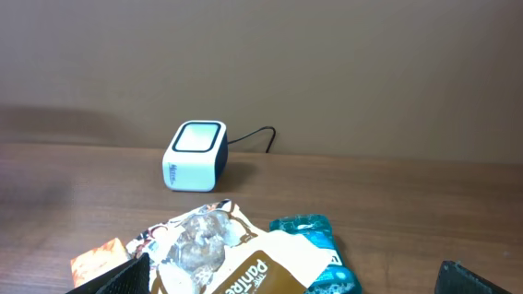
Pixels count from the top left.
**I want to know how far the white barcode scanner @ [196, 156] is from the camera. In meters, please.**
approximately 0.484 m

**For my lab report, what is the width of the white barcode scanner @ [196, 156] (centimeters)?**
approximately 10.5 cm

